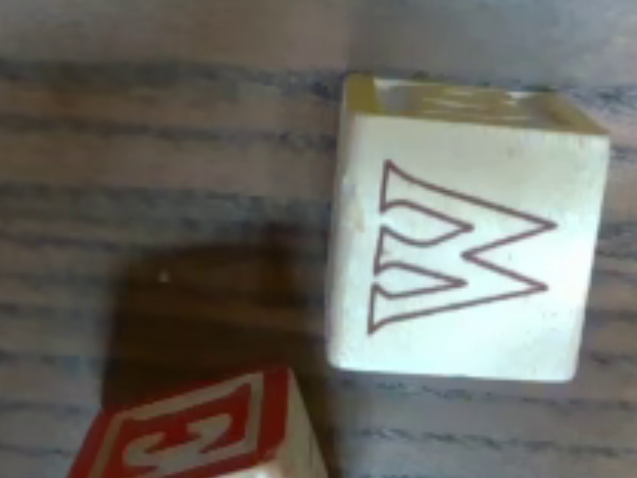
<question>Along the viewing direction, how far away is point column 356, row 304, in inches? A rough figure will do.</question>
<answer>5 in</answer>
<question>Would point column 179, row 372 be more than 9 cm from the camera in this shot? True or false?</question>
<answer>True</answer>
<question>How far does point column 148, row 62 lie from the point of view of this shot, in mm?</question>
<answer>137 mm</answer>
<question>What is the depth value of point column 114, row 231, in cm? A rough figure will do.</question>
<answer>14 cm</answer>
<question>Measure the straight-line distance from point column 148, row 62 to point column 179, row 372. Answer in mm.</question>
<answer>45 mm</answer>
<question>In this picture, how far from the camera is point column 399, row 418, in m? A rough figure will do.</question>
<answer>0.15 m</answer>
